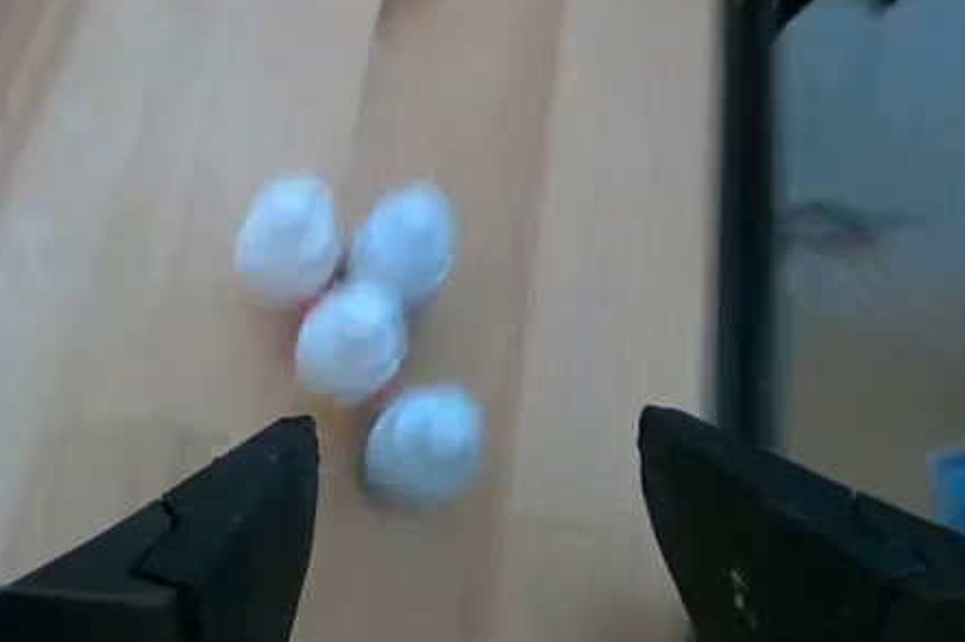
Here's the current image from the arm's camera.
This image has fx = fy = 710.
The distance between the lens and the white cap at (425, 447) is 102 mm.
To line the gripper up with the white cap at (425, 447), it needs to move 8 mm left.
